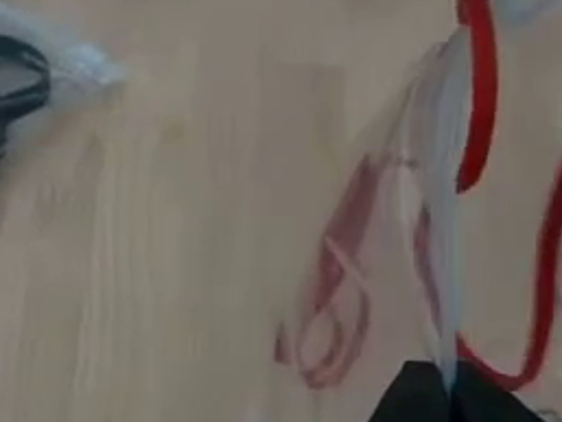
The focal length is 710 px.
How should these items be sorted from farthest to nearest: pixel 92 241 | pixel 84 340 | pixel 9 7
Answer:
1. pixel 9 7
2. pixel 92 241
3. pixel 84 340

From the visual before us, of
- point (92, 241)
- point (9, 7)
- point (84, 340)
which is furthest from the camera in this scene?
point (9, 7)

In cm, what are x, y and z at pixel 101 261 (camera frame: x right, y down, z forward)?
(-8.6, 2.5, 36.1)

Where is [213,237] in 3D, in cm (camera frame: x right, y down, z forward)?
(-3.3, 1.4, 37.0)

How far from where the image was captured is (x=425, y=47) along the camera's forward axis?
1.442 ft

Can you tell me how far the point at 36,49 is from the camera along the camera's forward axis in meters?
0.41

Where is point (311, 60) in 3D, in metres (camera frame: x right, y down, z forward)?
(0.020, -0.089, 0.429)

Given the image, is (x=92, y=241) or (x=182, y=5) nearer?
(x=92, y=241)

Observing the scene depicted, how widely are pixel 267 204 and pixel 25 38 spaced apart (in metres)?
0.16

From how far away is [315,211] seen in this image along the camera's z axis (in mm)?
381

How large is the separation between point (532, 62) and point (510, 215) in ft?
0.40

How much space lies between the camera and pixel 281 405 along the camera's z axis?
0.33 metres

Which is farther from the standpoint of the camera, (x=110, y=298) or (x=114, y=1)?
(x=114, y=1)

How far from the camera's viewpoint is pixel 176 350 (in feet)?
1.11

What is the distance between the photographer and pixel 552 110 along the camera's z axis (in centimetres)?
42.2

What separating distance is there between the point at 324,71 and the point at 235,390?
0.644 feet

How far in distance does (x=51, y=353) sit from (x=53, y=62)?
15.9 centimetres

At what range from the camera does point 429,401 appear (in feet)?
0.28

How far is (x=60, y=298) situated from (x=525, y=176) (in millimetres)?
256

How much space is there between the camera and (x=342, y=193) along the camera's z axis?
387mm

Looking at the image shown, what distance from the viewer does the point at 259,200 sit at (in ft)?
1.25

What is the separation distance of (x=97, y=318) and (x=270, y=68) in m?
0.17

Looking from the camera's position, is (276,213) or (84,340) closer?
(84,340)
